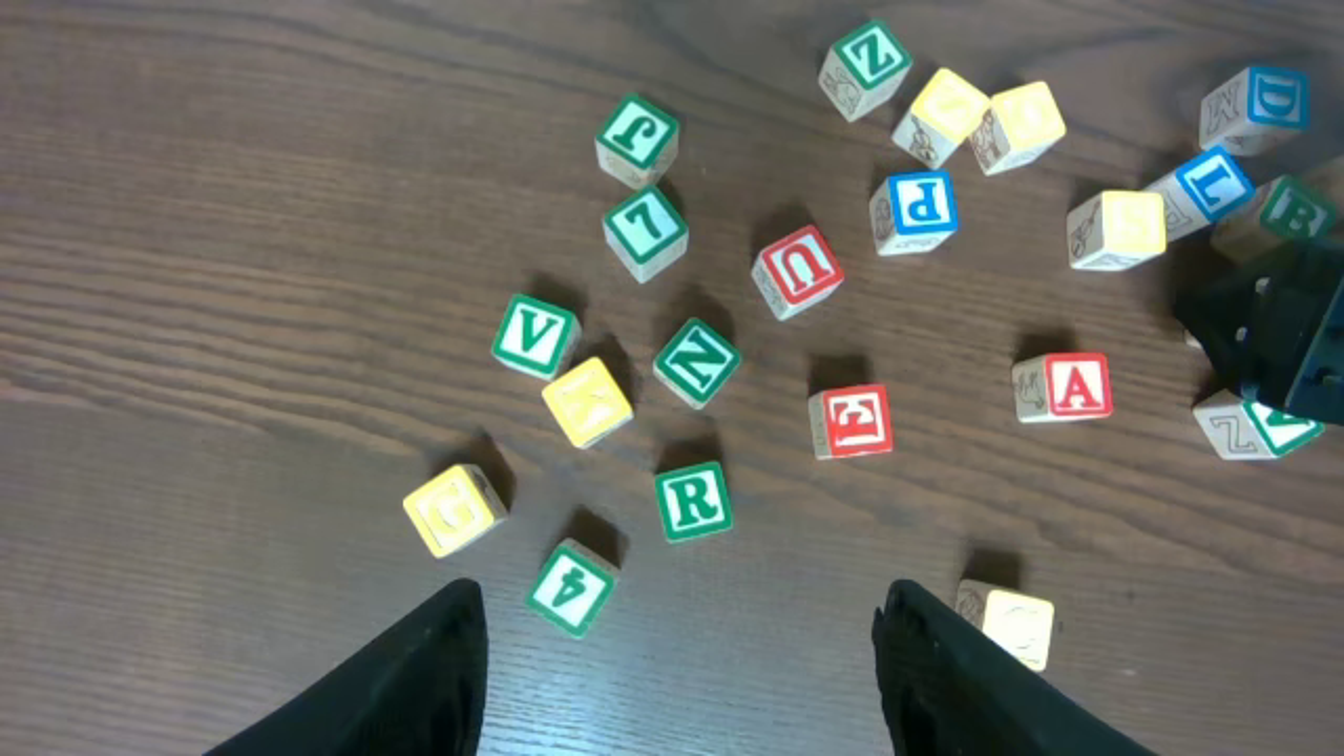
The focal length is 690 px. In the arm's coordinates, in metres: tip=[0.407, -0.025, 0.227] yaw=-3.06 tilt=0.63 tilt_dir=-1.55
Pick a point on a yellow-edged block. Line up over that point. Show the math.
Yellow-edged block: pixel (584, 400)
Going straight down, the gripper lands at: (650, 531)
Gap right in the picture ≈ -0.030 m
Gap up in the picture ≈ 0.059 m
Picture right, in the arm's axes = (cos(yaw), sin(yaw)) = (cos(-3.06), sin(-3.06)) = (-0.997, -0.082)
Picture up, in the arm's axes = (-sin(yaw), cos(yaw)) = (0.082, -0.997)
Move = gap right × picture right + gap up × picture up = -0.030 × (-0.997, -0.082) + 0.059 × (0.082, -0.997) = (0.035, -0.056) m
Goal = tip + move = (0.407, -0.025) + (0.035, -0.056) = (0.442, -0.081) m
Distance to move = √(0.035² + (-0.056)²) = 0.066 m
Lined up before moving (within 0.02 m)? 0.066 ≥ 0.02, so no
